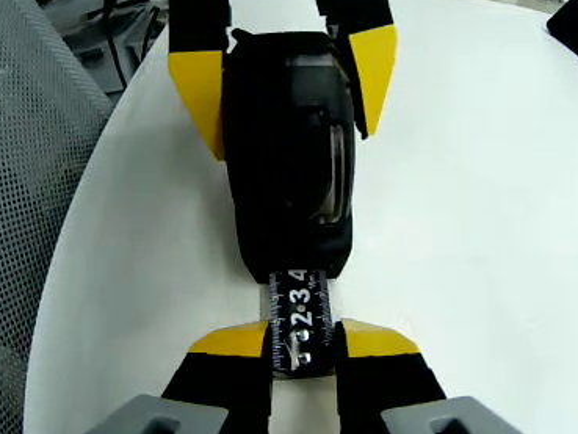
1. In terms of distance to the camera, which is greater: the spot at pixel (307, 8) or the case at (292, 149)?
The spot at pixel (307, 8) is further away.
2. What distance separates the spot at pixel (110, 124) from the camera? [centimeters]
Roughly 21.3 centimeters from the viewpoint.
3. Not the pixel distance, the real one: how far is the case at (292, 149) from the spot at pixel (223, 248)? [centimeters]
I get 7.2 centimeters.
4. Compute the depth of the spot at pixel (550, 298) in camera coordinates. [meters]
That's 0.126 meters.
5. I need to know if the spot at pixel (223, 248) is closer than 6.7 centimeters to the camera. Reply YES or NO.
NO.
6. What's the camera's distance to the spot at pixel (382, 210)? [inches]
About 6.4 inches.
